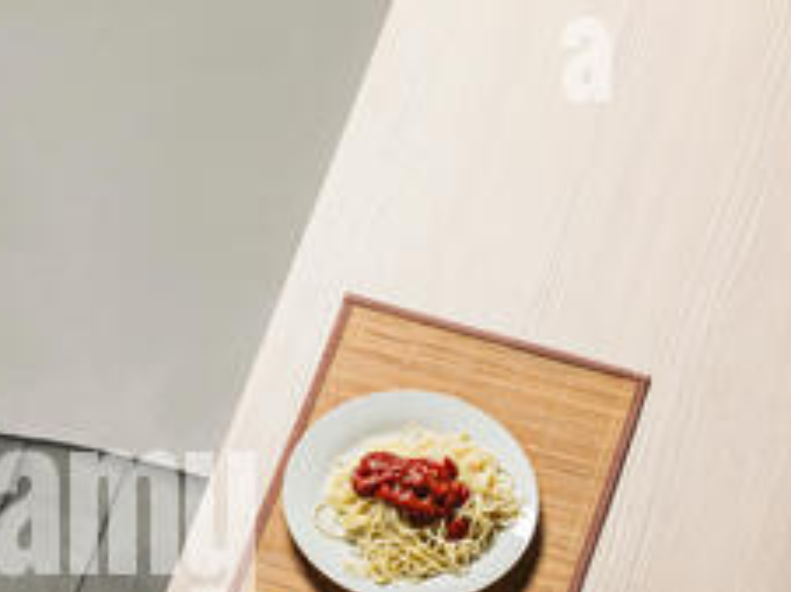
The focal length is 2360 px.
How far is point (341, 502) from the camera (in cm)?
231.7
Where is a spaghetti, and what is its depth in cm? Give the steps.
Location: (418, 502)
Endpoints: (313, 516), (516, 495)
Size in pixels = √((516 − 313)² + (516 − 495)²) = 204 px
Real size ≈ 19.8 cm
Distance = focal length × real size / size in pixels = 2360 × 19.8 / 204 = 229.1 cm
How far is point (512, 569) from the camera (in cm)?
229.7
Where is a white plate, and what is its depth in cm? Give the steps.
Location: (393, 422)
Endpoints: (288, 467), (537, 516)
Size in pixels = √((537 − 288)² + (516 − 467)²) = 254 px
Real size ≈ 25.0 cm
Distance = focal length × real size / size in pixels = 2360 × 25.0 / 254 = 232.3 cm
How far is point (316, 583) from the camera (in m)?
2.308
